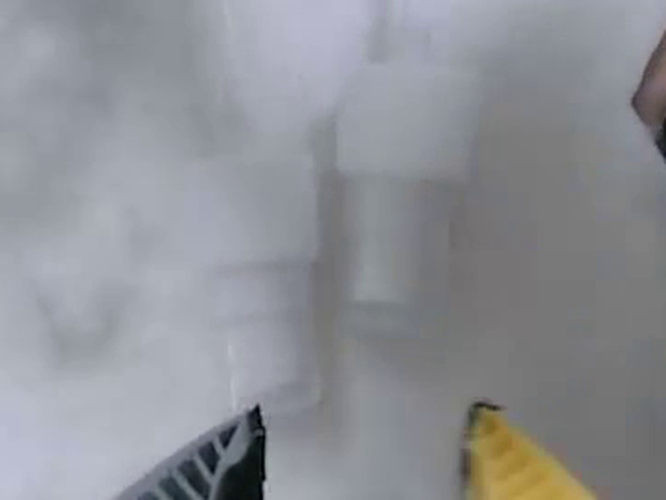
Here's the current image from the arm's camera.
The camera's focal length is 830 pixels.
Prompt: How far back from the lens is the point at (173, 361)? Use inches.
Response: 6.3 in

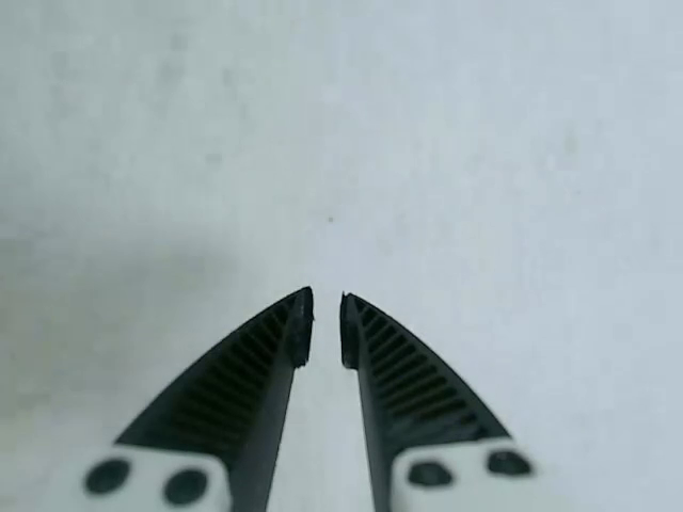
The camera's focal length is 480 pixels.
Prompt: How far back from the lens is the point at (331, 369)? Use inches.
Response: 7.0 in

